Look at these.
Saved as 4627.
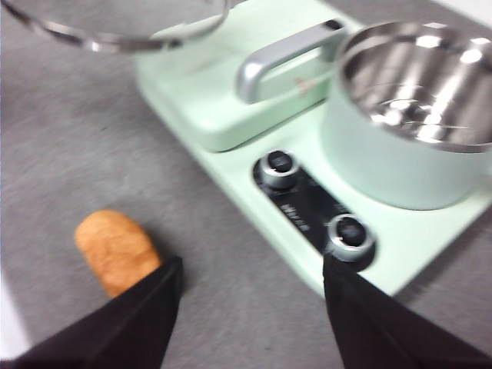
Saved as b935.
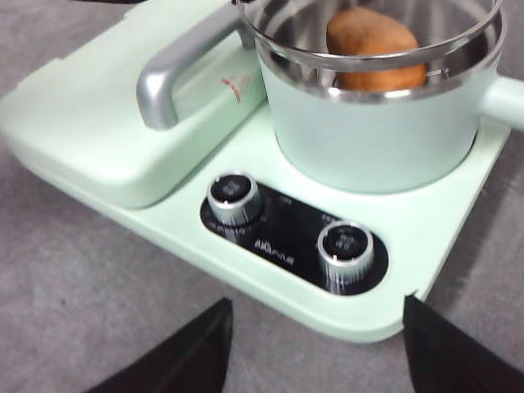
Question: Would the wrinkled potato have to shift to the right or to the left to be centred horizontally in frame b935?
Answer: Left

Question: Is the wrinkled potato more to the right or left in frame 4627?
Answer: Left

